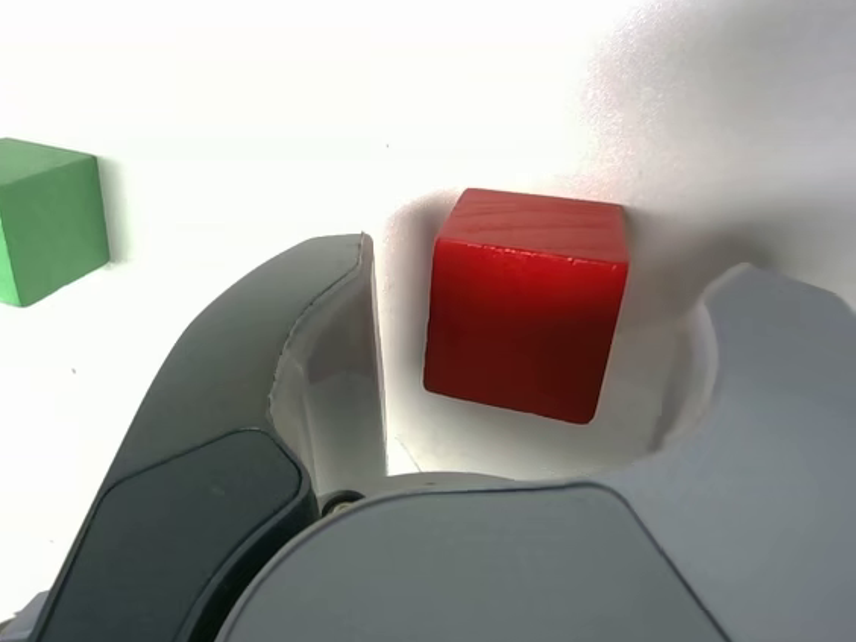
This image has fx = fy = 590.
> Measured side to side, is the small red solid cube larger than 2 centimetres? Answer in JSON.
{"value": true}
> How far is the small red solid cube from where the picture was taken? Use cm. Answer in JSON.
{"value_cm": 12.6}
